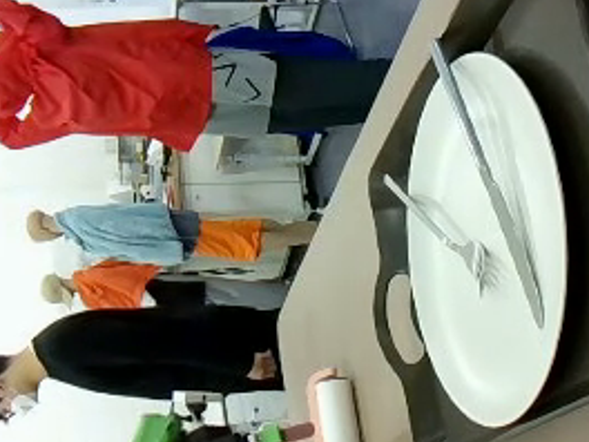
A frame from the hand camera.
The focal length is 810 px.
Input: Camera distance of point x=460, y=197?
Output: Approximately 58.6 centimeters.
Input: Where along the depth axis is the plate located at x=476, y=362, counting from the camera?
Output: Approximately 56.9 centimeters.
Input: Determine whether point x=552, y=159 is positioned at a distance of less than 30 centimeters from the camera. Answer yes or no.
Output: No.
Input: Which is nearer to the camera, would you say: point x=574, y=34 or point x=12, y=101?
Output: Point x=574, y=34.
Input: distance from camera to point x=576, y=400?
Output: Approximately 42.4 centimeters.
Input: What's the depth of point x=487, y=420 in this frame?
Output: Approximately 53.3 centimeters.
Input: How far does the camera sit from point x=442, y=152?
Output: Approximately 60.8 centimeters.
